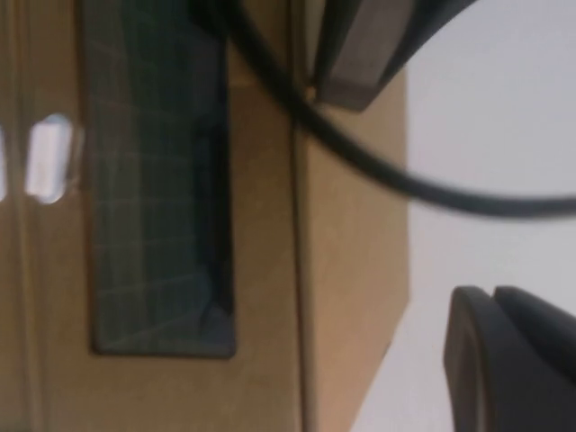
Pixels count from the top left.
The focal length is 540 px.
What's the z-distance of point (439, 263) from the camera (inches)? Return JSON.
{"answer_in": 17.4}

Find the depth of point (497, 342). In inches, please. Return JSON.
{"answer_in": 3.4}

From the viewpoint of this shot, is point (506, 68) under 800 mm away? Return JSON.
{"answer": true}

